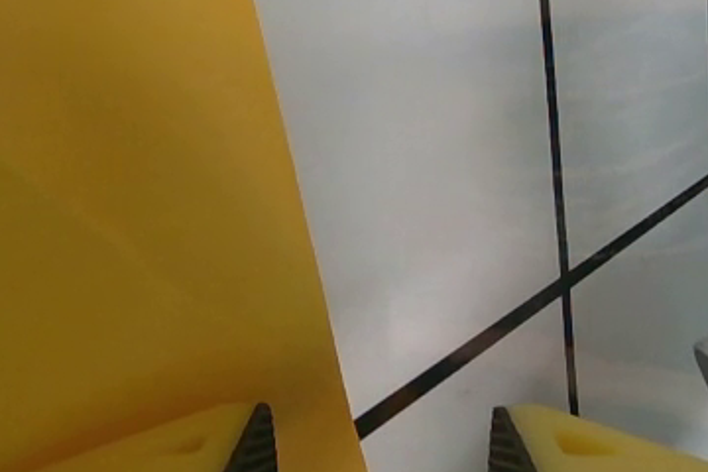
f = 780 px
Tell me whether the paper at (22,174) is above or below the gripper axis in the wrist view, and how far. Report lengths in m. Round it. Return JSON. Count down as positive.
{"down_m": -0.04}
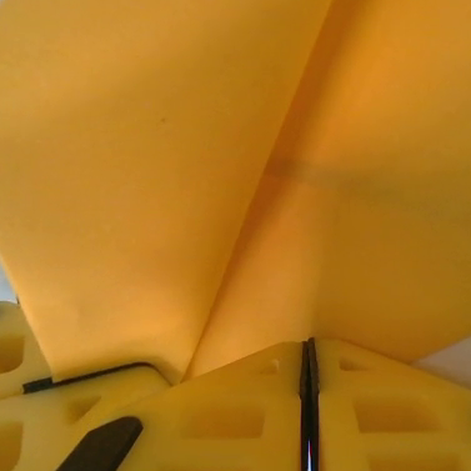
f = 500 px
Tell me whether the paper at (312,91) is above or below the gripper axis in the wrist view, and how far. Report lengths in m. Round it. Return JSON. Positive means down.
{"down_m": -0.05}
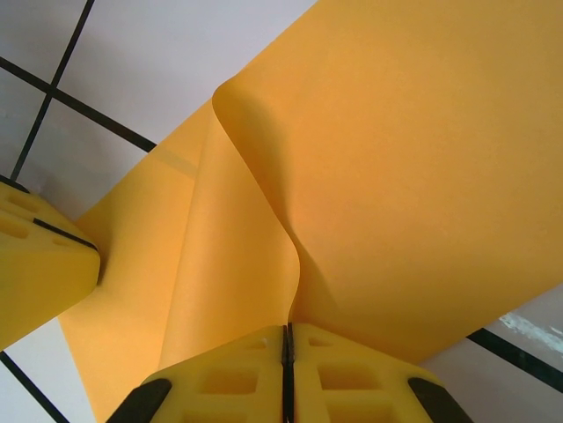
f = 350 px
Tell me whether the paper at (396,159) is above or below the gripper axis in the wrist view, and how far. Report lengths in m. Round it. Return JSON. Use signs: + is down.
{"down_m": -0.05}
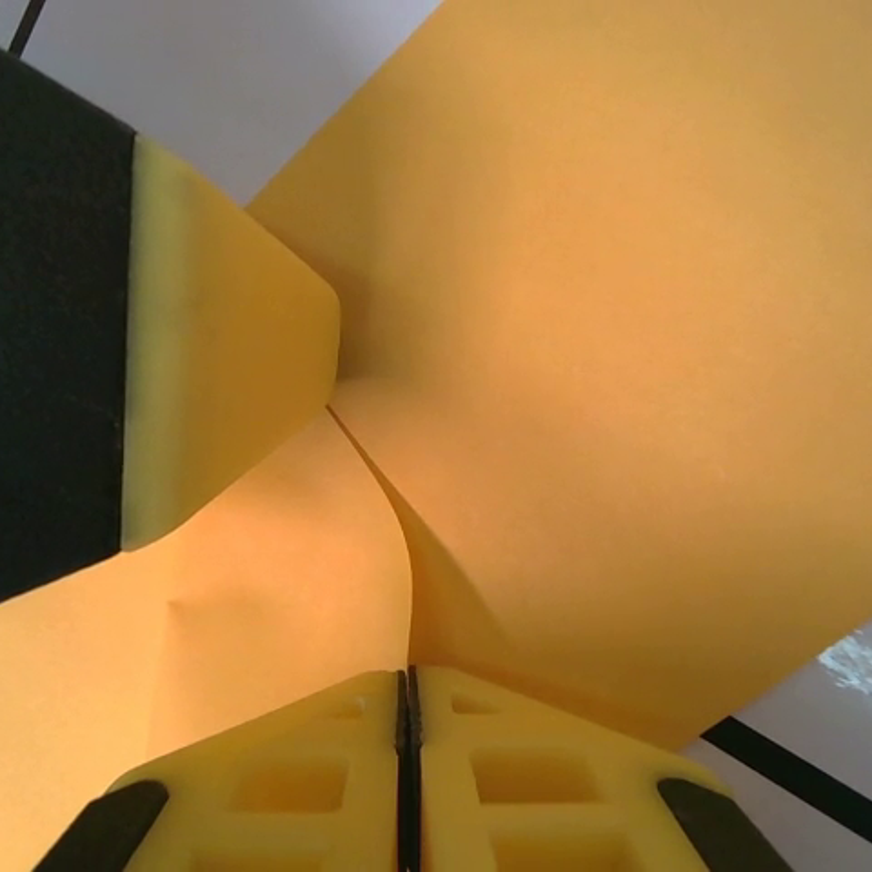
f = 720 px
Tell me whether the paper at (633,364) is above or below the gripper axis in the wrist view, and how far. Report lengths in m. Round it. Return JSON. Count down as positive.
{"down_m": -0.04}
